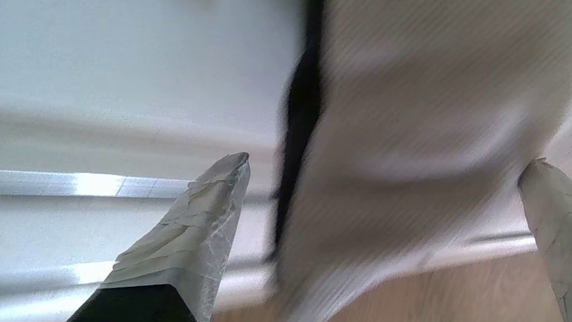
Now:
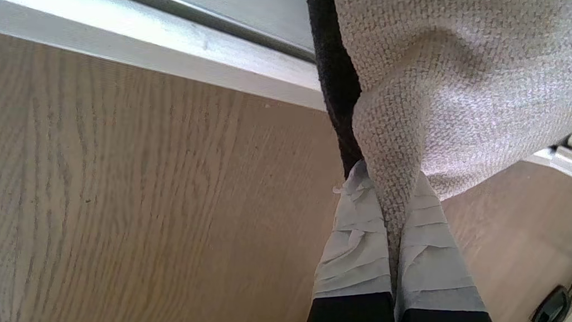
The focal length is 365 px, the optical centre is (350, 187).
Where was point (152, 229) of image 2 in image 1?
out of view
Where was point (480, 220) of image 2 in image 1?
[507, 297]
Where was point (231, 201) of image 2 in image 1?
out of view
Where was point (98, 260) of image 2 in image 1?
out of view
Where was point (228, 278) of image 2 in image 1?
out of view
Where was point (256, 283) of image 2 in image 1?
out of view
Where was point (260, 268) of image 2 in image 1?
out of view
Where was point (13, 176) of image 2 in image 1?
out of view
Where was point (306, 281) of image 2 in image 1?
out of view
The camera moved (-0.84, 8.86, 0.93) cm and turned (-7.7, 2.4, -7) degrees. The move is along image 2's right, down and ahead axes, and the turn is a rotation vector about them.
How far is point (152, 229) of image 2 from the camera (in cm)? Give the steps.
Match in image 1: out of view, so can't triangulate
Depth by eye ≈ 30.1 cm
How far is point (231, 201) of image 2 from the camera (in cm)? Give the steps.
Match in image 1: out of view, so can't triangulate
Depth by eye ≈ 34.0 cm
